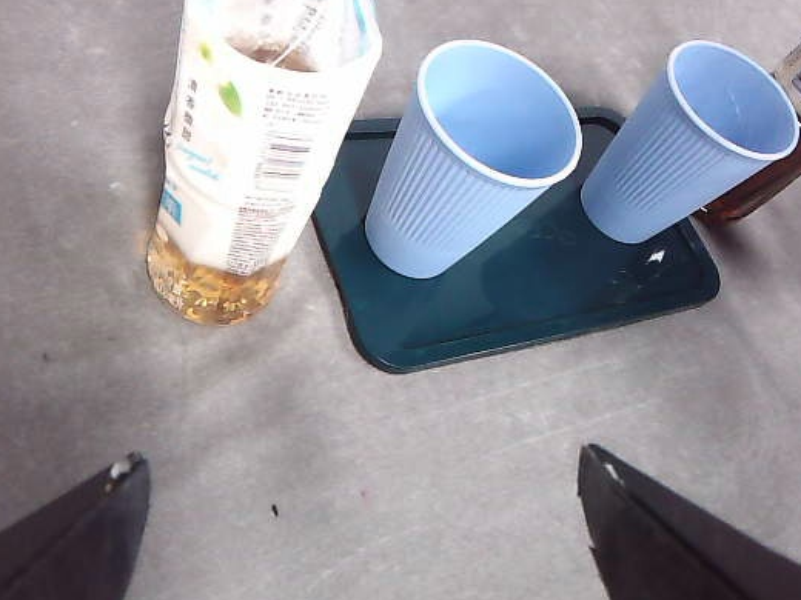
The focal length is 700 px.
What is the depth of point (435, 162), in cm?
30.6
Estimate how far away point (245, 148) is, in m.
0.227
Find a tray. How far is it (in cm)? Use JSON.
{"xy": [547, 279], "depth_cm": 41.4}
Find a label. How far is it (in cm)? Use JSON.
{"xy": [253, 131], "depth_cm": 22.0}
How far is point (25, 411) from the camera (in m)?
0.296
